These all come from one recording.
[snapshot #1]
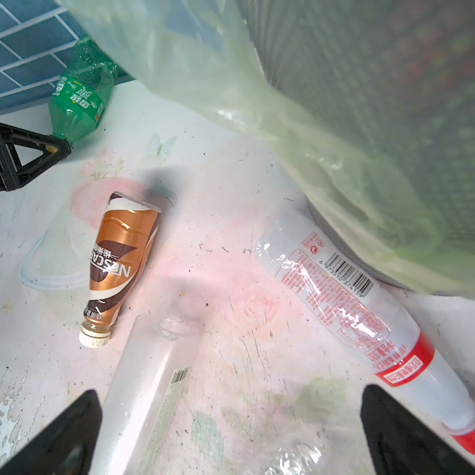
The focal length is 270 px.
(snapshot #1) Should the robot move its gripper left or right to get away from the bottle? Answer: Right.
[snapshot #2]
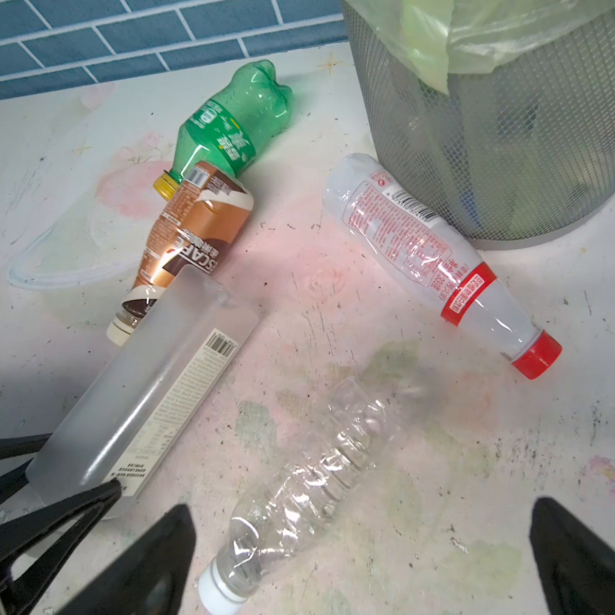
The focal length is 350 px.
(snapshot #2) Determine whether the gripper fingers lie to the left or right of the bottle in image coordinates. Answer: Left.
